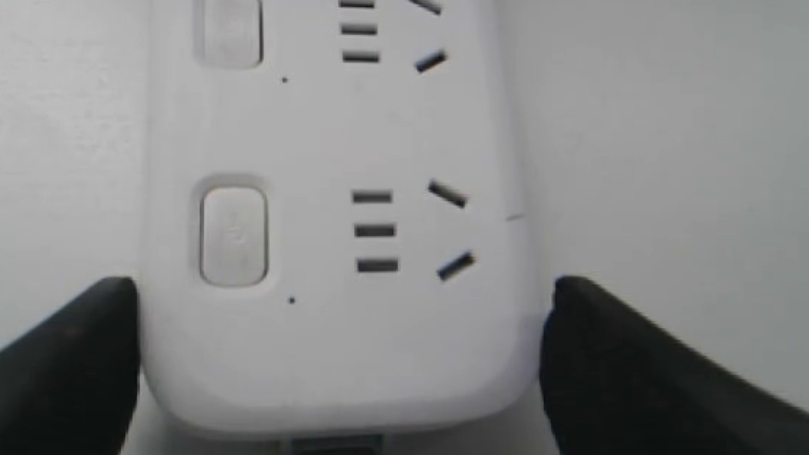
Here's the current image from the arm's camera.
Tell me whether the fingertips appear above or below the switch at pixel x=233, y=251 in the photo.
below
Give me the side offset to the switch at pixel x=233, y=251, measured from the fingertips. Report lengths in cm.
left 1.9 cm
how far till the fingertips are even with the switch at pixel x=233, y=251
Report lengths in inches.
about 0.2 in
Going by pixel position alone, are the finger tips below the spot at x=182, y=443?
no
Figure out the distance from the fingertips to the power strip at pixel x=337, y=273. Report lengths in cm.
about 1.5 cm
